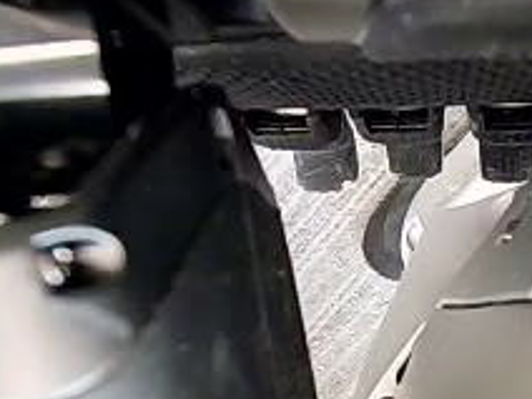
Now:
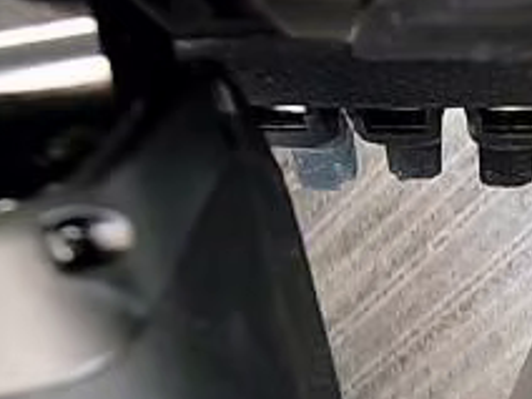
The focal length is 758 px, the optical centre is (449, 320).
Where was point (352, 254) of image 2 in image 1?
hidden
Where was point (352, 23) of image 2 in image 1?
on the gripper
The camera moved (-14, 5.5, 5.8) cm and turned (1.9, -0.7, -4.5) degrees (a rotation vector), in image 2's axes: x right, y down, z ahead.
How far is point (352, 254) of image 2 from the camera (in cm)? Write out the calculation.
Same point in image 1: hidden, so can't triangulate
Depth by eye ~ 65.9 cm
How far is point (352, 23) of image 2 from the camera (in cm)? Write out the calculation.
Same point in image 1: it moves with the camera, so can't triangulate
Depth by eye ~ 5.8 cm
